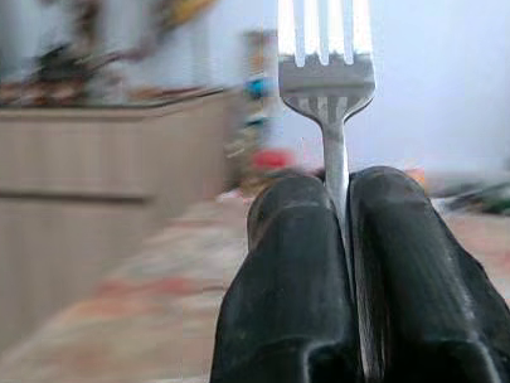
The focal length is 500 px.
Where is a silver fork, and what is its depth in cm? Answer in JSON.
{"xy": [329, 91], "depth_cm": 11.3}
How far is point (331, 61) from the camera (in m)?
0.12
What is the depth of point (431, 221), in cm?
7.5
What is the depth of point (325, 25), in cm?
12.6
